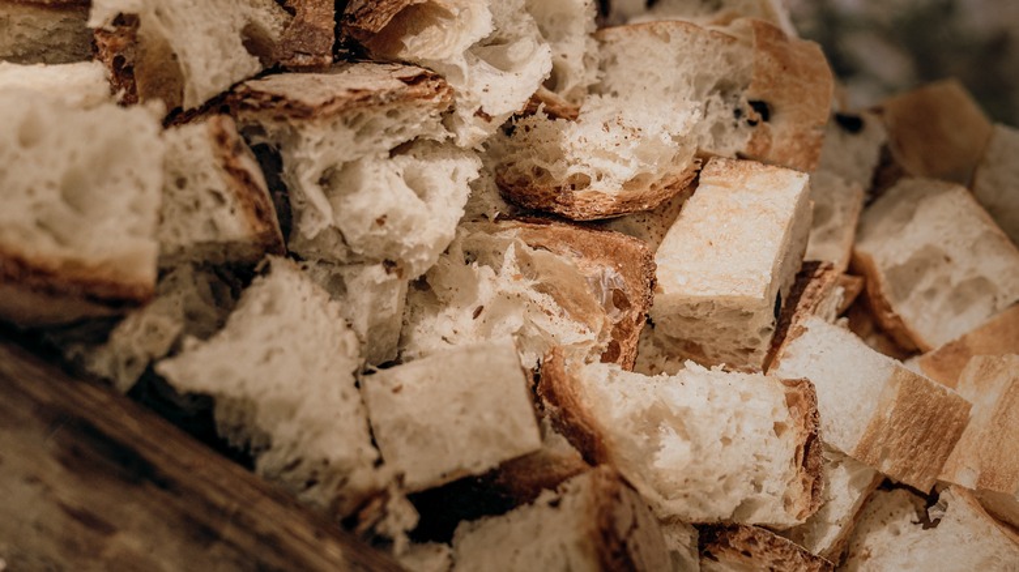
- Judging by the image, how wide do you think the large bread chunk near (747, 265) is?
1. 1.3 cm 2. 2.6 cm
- 2.
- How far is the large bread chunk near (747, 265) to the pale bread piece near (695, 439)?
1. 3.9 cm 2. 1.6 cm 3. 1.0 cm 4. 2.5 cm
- 1.
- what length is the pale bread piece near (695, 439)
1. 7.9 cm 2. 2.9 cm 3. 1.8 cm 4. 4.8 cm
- 4.
